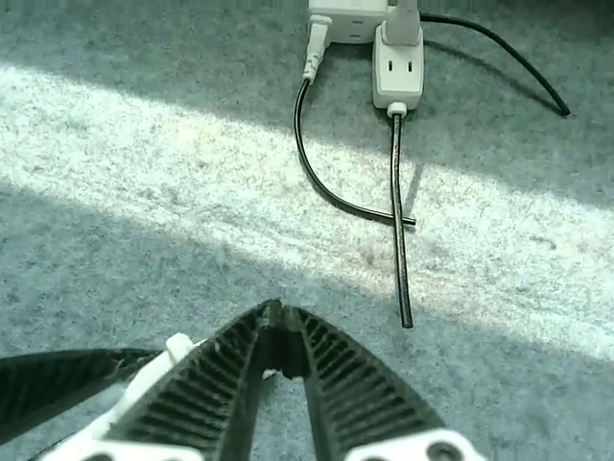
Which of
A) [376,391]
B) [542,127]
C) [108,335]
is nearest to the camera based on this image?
[376,391]

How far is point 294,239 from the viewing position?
0.758ft

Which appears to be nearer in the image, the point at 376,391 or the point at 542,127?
the point at 376,391

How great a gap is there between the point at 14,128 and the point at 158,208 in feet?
0.31

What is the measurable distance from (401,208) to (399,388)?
0.15 metres

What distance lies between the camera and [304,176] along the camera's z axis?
0.24 m

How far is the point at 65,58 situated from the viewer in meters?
0.25

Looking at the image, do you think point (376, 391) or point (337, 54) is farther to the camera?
point (337, 54)

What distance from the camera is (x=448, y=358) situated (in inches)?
8.67

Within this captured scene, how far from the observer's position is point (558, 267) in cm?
23.4

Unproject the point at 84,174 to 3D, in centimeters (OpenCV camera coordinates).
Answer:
(-12.6, -3.1, 23.4)

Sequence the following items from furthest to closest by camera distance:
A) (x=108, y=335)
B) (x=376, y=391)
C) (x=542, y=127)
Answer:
(x=542, y=127), (x=108, y=335), (x=376, y=391)

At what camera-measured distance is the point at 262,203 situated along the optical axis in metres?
0.23

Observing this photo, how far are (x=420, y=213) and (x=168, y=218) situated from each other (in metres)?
0.14

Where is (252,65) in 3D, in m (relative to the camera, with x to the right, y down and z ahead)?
(-0.039, -0.098, 0.256)

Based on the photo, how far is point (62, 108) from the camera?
244 millimetres

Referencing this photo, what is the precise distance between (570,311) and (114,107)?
273 millimetres

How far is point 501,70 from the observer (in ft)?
0.86

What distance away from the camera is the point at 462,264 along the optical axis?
0.762ft

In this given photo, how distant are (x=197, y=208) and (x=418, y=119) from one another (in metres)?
0.14

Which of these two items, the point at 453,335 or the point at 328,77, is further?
the point at 328,77

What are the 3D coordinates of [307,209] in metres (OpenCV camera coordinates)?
(-0.006, -0.012, 0.236)

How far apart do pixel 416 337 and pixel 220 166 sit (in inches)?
5.48
